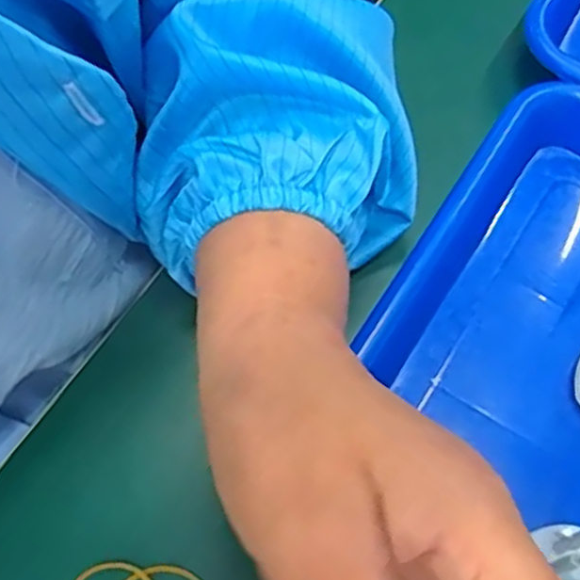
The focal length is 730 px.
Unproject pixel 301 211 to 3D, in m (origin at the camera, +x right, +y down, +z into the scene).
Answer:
(0.004, -0.026, 0.247)

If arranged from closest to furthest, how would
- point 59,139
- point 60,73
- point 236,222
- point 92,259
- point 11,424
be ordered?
point 60,73, point 59,139, point 236,222, point 92,259, point 11,424

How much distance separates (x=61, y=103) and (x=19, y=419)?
15.6 cm

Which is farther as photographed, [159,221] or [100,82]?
[159,221]

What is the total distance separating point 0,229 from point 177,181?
65 mm

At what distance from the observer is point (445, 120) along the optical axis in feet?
1.239

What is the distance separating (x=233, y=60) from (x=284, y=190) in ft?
0.156

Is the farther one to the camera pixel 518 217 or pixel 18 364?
pixel 518 217

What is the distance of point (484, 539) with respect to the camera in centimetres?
16.5

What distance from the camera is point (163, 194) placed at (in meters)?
0.271

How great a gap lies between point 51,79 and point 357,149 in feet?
0.357

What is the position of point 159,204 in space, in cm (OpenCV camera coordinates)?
(-4.7, -3.1, 27.5)

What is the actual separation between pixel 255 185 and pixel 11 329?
0.299 feet

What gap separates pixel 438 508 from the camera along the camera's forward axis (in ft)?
0.553

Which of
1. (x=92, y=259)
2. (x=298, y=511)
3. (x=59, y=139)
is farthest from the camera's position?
(x=92, y=259)

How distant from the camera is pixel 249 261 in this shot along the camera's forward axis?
0.231 metres

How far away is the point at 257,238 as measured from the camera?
0.774 ft

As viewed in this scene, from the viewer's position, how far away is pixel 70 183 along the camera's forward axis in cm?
23.1

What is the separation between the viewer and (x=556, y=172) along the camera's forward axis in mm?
338

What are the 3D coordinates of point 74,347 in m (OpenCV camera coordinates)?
(-0.079, 0.022, 0.281)

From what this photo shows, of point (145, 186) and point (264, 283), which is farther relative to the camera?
point (145, 186)

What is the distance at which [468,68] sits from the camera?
37.0cm
